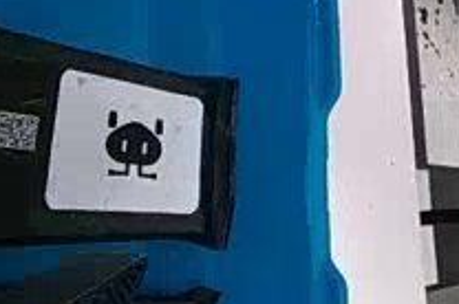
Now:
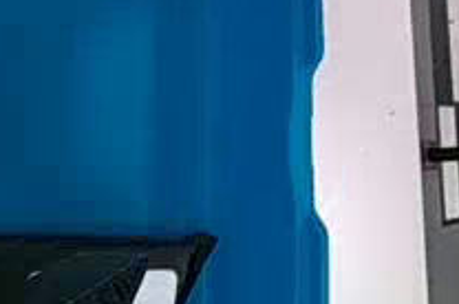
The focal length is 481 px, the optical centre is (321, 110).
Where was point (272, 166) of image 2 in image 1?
[285, 210]
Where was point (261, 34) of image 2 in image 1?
[275, 70]
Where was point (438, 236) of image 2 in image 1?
out of view
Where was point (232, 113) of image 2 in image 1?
[240, 154]
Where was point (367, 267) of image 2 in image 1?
out of view
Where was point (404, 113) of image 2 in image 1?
[405, 164]
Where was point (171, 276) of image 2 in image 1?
out of view
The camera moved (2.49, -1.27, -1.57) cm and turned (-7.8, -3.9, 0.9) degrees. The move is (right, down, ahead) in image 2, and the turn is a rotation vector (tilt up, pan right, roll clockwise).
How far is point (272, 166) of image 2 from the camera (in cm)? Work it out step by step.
Match in image 1: (285, 210)
Lens distortion: small
With the camera's turn undone = (285, 210) rotated by (7.8, 3.9, -0.9) degrees = (319, 143)
Disparity in x = 319 - 272 = 47 px
Pixels from centre = 319 - 321 = -2 px
Depth = (focal length × move right - pixels from centre × move ahead) / disparity = (481 × 2.49 - (-2) × (-1.57)) / 47 = (1197.69 - 3.14) / 47 = 1194.55 / 47 = 25.4 cm
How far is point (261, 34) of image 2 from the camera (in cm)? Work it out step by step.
Match in image 1: (275, 70)
Lens distortion: small
With the camera's turn undone = (275, 70) rotated by (7.8, 3.9, -0.9) degrees = (306, 4)
Disparity in x = 306 - 261 = 45 px
Pixels from centre = 306 - 321 = -15 px
Depth = (focal length × move right - pixels from centre × move ahead) / disparity = (481 × 2.49 - (-15) × (-1.57)) / 45 = (1197.69 - 23.55) / 45 = 1174.14 / 45 = 26.1 cm
